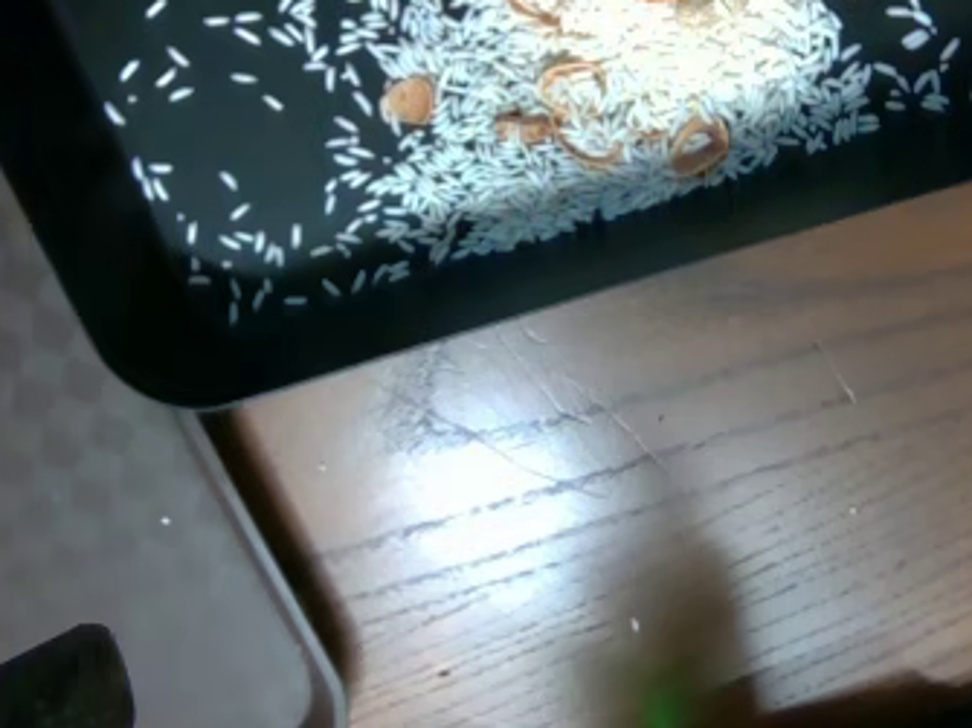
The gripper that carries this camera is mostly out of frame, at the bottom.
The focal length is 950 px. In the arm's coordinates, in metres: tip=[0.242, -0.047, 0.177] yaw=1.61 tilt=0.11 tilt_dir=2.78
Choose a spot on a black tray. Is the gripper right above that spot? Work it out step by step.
Black tray: pixel (198, 361)
Where the gripper would land: (557, 305)
Offset right in the image ≈ -0.101 m
Offset up in the image ≈ -0.019 m
Image right, in the arm's axes = (cos(yaw), sin(yaw)) = (cos(1.61), sin(1.61)) = (-0.039, 0.999)
Image up, in the arm's axes = (-sin(yaw), cos(yaw)) = (-0.999, -0.039)
Move = offset right × image right + offset up × image up = -0.101 × (-0.039, 0.999) + (-0.019) × (-0.999, -0.039) = (0.023, -0.100) m
New position = tip + move = (0.242, -0.047) + (0.023, -0.100) = (0.265, -0.147) m
Length of the move = √(0.023² + (-0.100)²) = 0.103 m
Lined up (within 0.02 m)? 0.103 ≥ 0.02, so no
